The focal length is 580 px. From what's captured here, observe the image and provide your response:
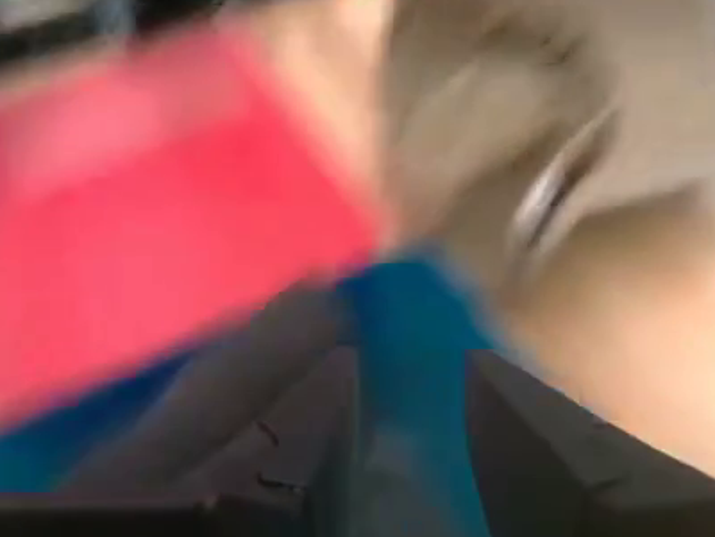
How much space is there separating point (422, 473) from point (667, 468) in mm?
195

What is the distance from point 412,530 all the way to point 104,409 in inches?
5.39

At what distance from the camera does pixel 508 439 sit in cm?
8.2

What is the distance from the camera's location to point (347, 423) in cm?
8.0

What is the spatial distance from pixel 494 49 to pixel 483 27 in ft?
0.048

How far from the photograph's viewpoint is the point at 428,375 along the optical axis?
0.897ft

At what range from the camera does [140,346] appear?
32.7 cm

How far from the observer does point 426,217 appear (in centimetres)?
33.4

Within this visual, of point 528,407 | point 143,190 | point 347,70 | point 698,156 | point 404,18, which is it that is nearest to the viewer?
point 528,407

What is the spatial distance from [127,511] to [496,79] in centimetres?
34.3

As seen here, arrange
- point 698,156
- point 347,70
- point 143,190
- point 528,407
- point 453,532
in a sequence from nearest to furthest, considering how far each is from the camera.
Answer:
point 528,407, point 453,532, point 698,156, point 143,190, point 347,70

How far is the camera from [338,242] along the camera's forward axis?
14.24 inches

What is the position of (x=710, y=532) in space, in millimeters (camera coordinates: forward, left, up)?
(44, -27, -20)

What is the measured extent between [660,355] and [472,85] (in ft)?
0.596

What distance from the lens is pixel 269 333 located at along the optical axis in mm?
225

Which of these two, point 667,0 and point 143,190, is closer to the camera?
point 667,0

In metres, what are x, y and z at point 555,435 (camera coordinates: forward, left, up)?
(0.071, -0.024, -0.021)

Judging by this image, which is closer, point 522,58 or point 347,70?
point 522,58

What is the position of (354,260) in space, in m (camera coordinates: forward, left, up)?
(0.349, 0.002, 0.005)

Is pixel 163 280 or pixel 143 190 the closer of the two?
pixel 163 280

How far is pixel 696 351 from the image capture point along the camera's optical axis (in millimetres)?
286

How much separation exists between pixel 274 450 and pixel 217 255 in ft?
1.030

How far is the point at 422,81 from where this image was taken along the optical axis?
355 millimetres
